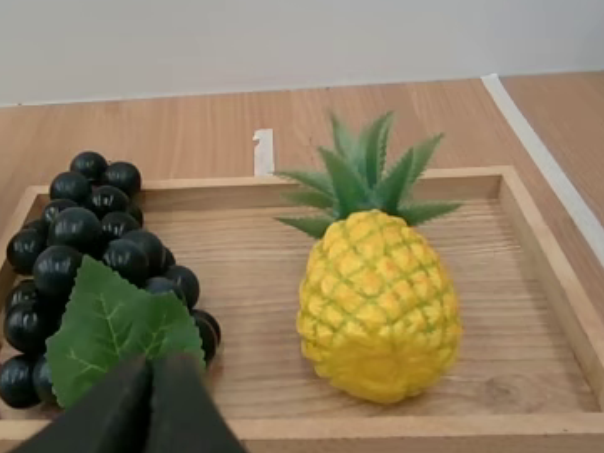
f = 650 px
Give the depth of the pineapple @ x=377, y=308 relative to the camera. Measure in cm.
Close to 21.5 cm.
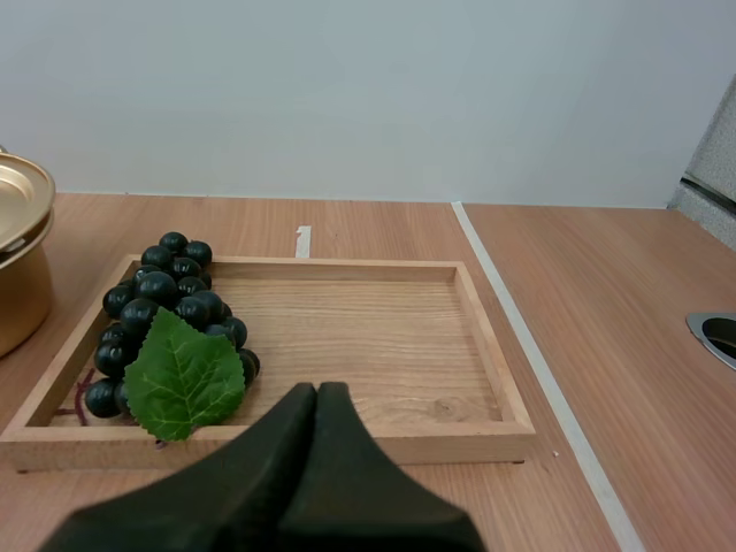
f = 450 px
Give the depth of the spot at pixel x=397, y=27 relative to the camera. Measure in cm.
Close to 39.0 cm.
